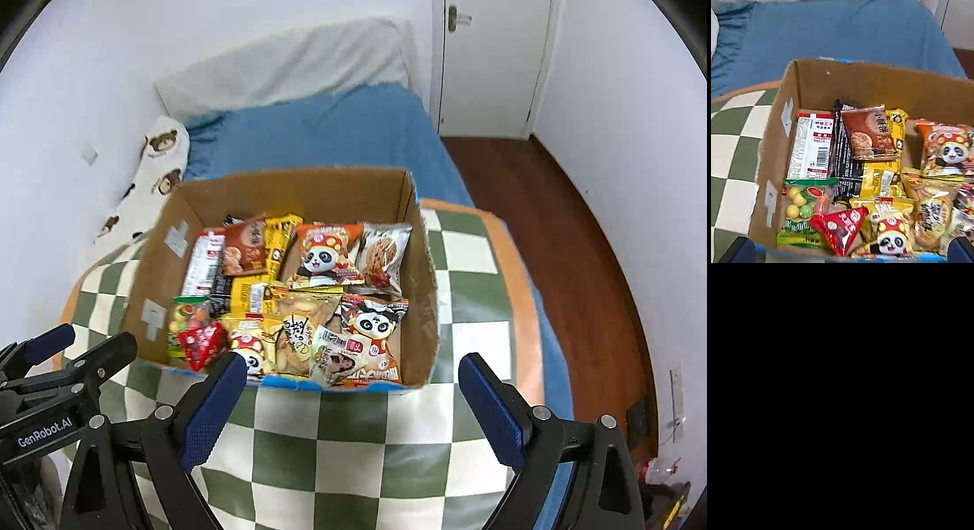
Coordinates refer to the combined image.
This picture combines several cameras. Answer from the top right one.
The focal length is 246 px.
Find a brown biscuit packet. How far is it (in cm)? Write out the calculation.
Pixel: (868, 132)
Edges: (848, 139), (889, 127)
Size in pixels = √((889 - 848)² + (139 - 127)²) = 43 px
Real size ≈ 6.0 cm
Depth = focal length · real size / size in pixels = 246 · 6.0 / 43 = 34.3 cm
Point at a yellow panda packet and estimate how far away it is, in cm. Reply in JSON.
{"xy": [889, 229], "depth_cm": 28.8}
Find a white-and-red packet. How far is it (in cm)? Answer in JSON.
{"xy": [811, 146], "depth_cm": 36.8}
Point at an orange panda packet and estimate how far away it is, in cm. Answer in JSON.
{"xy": [949, 146], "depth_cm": 31.4}
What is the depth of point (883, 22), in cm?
116.6
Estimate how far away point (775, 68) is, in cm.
99.9
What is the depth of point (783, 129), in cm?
31.9
